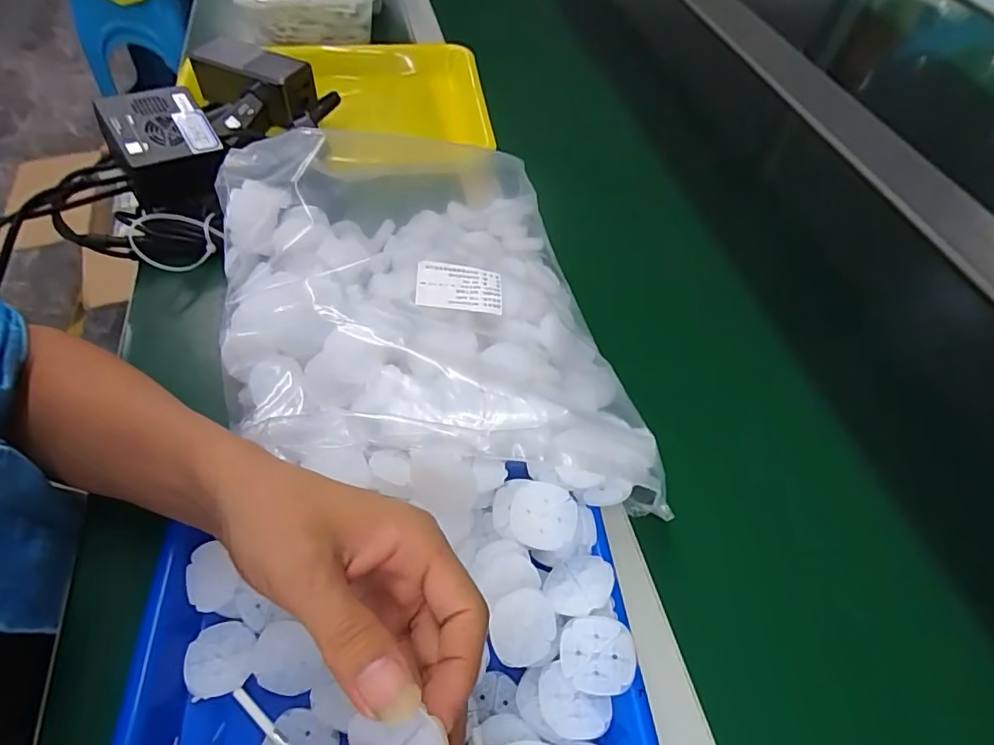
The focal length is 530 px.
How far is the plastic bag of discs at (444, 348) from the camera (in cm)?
37.9
